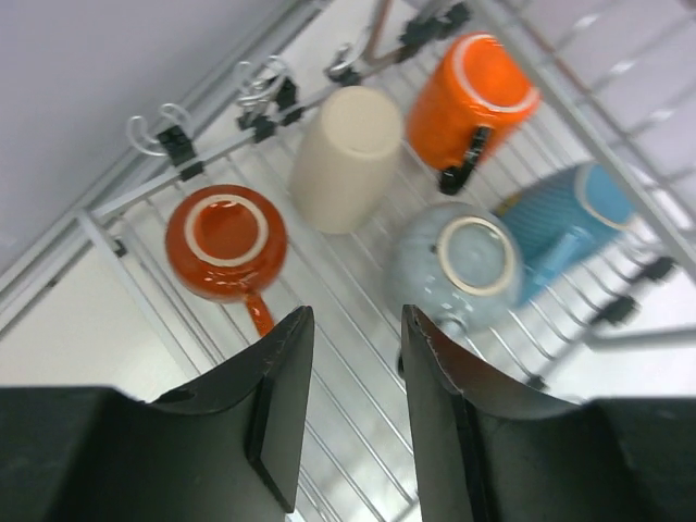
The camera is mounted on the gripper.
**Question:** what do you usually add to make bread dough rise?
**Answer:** yeast

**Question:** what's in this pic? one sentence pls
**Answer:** Several upside-down mugs and cups sit on a white wire rack, with two dark gripper fingers in the foreground.

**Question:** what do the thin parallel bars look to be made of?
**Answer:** coated metal wire

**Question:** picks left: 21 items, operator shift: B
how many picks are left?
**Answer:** 21 items

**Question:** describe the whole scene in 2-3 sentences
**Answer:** A gripper with two dark fingers is pointed down at a white wire rack holding five cups and mugs in red-brown, beige, orange, grey-blue and blue. They're all placed upside down, and black clips with wire loops are attached along the rack's edge. The wall and surface around it are pale and plain.

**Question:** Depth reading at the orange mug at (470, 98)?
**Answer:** roughly 12.3 inches

